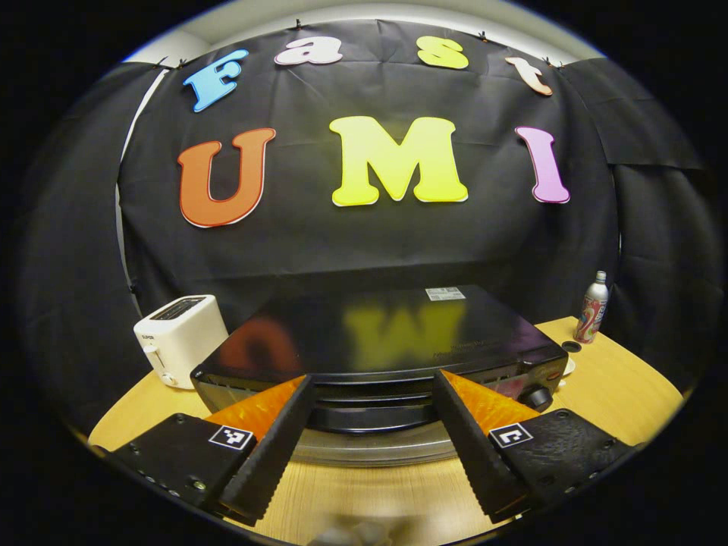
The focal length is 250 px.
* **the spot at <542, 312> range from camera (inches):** 23.7
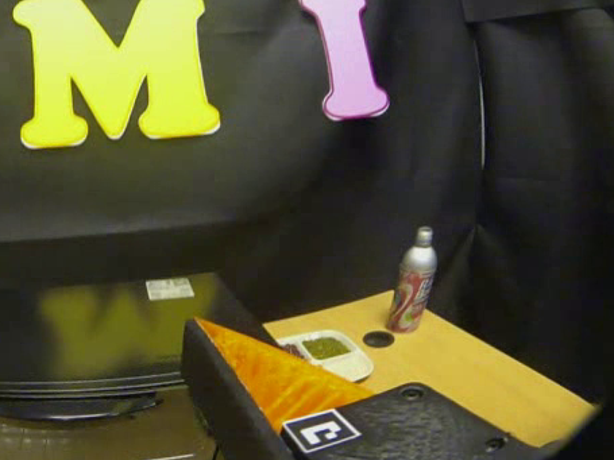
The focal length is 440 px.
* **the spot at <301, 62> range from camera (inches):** 30.1
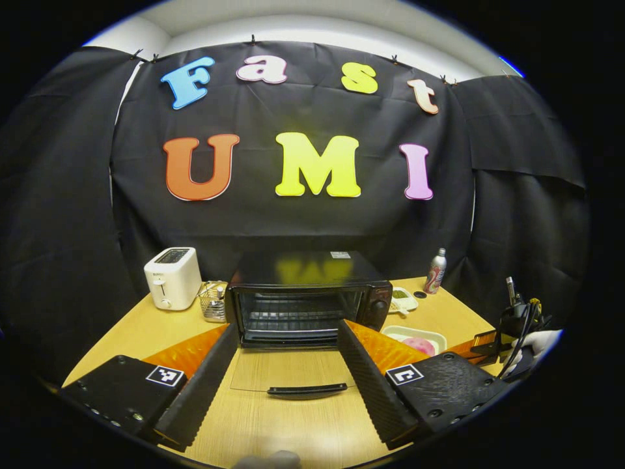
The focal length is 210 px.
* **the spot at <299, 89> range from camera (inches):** 26.8
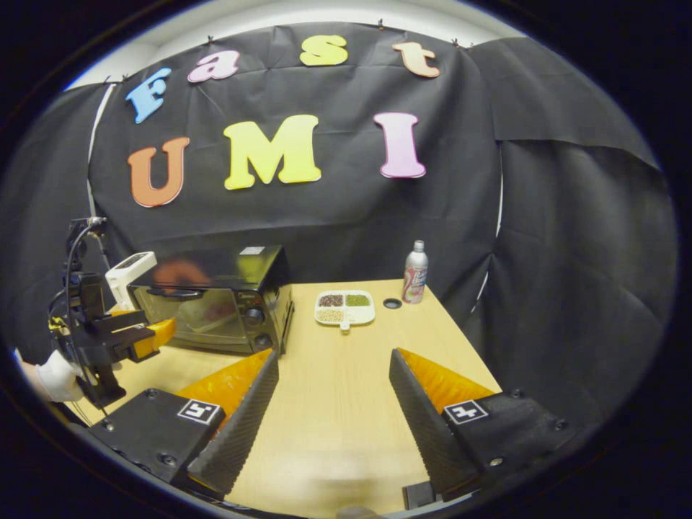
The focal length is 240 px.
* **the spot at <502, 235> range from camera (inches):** 29.8
